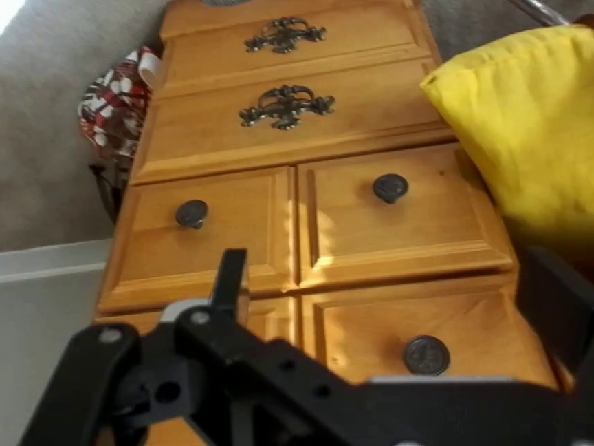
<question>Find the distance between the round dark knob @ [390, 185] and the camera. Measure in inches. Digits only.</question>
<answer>17.4</answer>
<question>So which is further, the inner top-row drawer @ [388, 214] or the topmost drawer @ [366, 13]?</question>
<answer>topmost drawer</answer>
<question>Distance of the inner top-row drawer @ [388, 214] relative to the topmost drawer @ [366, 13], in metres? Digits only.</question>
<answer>0.349</answer>
